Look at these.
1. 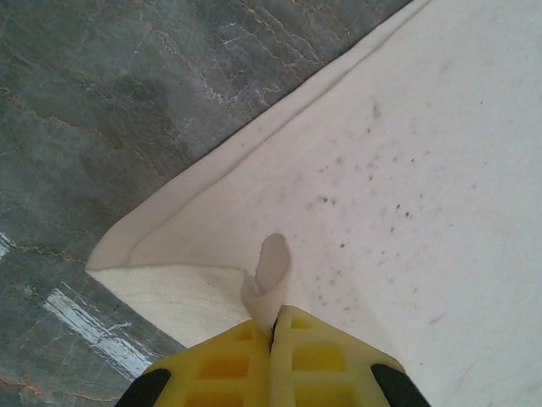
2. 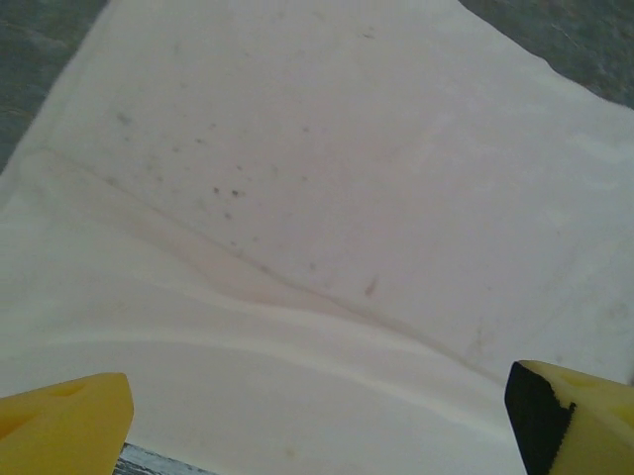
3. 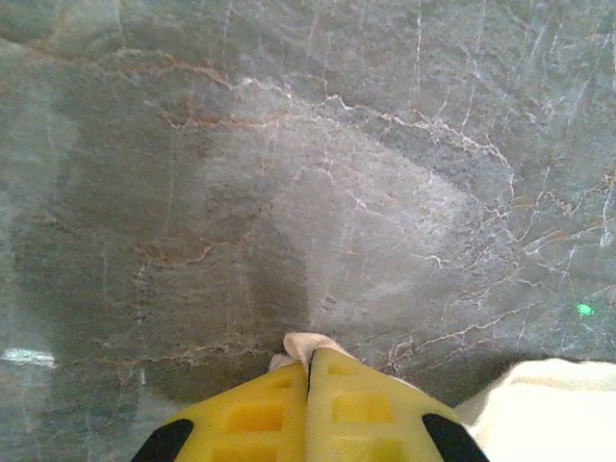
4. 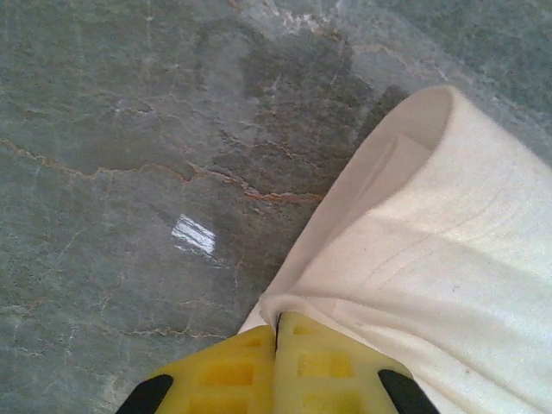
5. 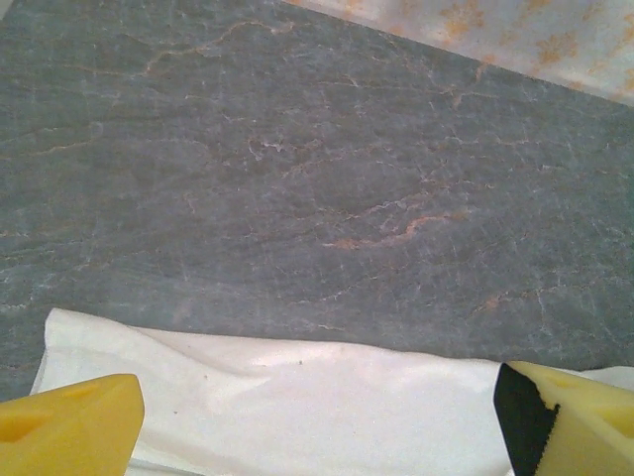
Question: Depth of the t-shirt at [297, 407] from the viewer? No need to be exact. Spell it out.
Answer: Three hundred twenty-one millimetres

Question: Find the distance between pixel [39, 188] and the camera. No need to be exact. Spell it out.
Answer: Three hundred forty millimetres

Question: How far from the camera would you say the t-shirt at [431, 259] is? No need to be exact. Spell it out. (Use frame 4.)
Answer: Ninety-seven millimetres

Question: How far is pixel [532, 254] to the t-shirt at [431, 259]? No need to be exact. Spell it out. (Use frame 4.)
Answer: Twenty-seven millimetres

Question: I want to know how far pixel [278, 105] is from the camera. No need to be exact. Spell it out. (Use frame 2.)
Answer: Two hundred forty-six millimetres

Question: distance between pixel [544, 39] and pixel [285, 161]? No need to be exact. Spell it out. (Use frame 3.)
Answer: Seventy-one millimetres

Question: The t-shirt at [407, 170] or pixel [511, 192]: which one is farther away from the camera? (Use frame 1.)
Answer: Pixel [511, 192]

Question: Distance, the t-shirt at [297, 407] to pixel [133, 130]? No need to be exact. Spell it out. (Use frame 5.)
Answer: Three hundred one millimetres

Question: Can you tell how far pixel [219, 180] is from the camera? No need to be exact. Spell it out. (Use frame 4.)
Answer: One hundred millimetres

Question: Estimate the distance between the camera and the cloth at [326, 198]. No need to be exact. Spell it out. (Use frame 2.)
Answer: Two hundred forty-eight millimetres

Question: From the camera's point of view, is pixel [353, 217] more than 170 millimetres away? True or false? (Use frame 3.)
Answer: False

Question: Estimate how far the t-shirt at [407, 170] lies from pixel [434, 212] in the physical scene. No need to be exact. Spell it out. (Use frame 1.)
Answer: Forty-two millimetres

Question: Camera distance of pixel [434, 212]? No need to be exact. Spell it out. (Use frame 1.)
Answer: Two hundred thirty-four millimetres

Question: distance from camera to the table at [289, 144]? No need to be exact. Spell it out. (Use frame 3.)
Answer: Seventy-eight millimetres

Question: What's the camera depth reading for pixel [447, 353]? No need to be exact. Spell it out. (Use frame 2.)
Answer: Two hundred sixty millimetres

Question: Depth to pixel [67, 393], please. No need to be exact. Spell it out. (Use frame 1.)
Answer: One hundred seventy-three millimetres

